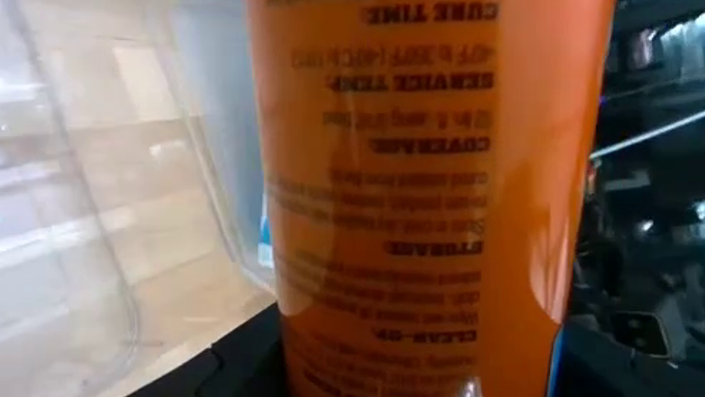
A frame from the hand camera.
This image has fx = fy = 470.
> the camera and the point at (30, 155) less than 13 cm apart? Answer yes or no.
no
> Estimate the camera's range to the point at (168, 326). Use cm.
about 29.4 cm
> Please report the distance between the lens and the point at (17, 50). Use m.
about 0.250 m
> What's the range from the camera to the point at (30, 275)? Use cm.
about 23.5 cm
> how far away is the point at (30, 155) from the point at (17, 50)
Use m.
about 0.057 m
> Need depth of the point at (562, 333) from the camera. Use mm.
about 71 mm
